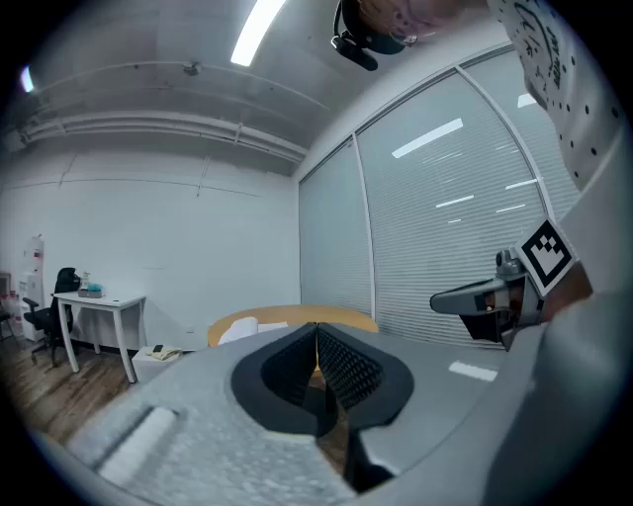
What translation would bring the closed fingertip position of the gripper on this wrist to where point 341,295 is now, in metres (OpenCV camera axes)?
(0.239, 0.363, 1.220)

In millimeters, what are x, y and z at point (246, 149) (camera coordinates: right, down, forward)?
(-1147, -1712, 2102)

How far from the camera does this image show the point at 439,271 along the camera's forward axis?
2.295ft

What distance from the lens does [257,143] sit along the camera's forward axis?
1.75 meters

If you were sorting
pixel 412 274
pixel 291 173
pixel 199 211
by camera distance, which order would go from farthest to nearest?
pixel 291 173
pixel 199 211
pixel 412 274

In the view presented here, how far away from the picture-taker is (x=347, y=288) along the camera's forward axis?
127.7cm

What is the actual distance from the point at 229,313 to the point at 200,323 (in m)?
0.39

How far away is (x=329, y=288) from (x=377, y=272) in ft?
1.88

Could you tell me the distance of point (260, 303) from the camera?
1892mm

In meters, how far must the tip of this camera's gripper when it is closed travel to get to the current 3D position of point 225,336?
0.76

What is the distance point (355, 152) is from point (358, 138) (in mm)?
158

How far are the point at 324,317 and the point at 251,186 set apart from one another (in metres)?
2.09

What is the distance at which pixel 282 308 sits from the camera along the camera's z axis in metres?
1.24

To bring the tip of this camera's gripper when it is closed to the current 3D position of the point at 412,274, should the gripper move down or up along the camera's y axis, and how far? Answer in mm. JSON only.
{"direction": "down", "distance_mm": 92}

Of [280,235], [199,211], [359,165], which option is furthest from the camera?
[280,235]

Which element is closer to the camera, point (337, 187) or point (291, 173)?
point (337, 187)

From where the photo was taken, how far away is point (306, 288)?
6.041 ft

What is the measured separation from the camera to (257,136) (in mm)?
1619

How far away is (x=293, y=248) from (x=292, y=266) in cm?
27.1

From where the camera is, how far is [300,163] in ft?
7.37

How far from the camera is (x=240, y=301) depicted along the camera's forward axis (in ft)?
5.77

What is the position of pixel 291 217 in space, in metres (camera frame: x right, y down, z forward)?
(-0.382, -0.537, 2.359)

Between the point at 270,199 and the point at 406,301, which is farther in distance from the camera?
the point at 270,199

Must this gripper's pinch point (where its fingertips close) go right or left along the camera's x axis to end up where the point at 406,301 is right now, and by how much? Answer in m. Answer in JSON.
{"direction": "right", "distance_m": 0.579}

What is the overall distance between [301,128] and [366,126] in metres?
1.45

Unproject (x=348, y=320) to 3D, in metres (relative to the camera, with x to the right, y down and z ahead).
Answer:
(0.221, 0.458, 0.912)

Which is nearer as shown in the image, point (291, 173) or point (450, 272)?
point (450, 272)
